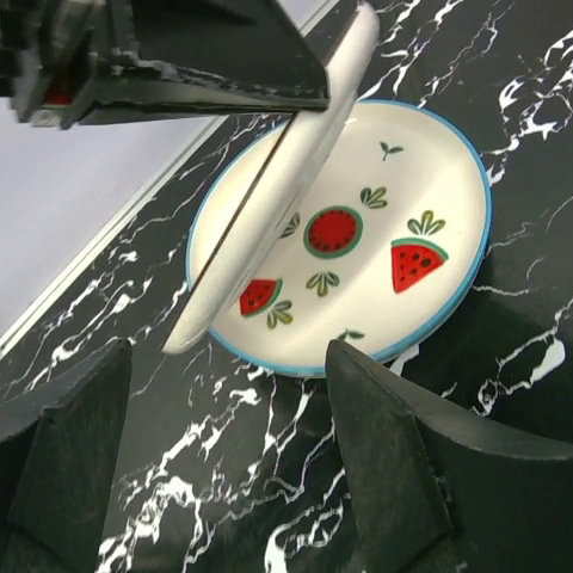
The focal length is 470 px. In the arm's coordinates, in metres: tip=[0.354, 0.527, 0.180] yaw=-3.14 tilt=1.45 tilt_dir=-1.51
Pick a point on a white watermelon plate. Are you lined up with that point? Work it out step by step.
White watermelon plate: at (383, 227)
Spot straight below the gripper: (358, 457)
Gap right in the image ≈ 0.045 m
Gap up in the image ≈ 0.133 m
Image right, in the arm's axes = (cos(yaw), sin(yaw)) = (cos(-3.14), sin(-3.14)) = (-1.000, -0.002)
Image up, in the arm's axes = (-sin(yaw), cos(yaw)) = (0.002, -1.000)
Move = gap right × image right + gap up × image up = 0.045 × (-1.000, -0.002) + 0.133 × (0.002, -1.000) = (-0.045, -0.133) m
New position = tip + move = (0.354, 0.527) + (-0.045, -0.133) = (0.309, 0.394) m
Distance to move = √((-0.045)² + (-0.133)²) = 0.140 m
Lined up (within 0.02 m)? 0.140 ≥ 0.02, so no
